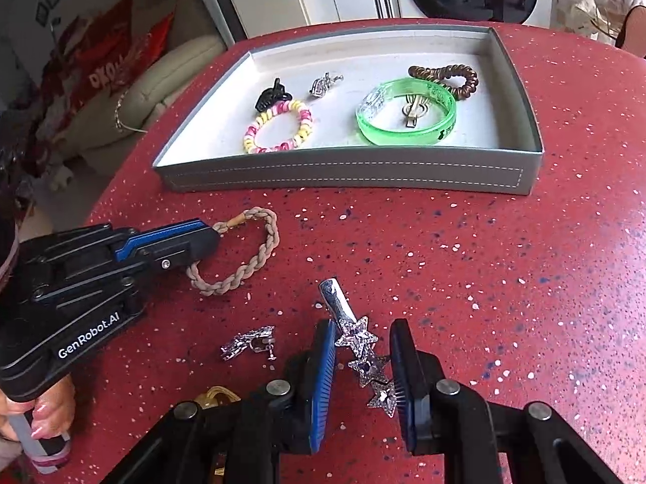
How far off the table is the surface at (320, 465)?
0 mm.

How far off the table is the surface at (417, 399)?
69 mm.

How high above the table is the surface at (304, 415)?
75 mm.

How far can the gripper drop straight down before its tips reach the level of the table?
21 mm.

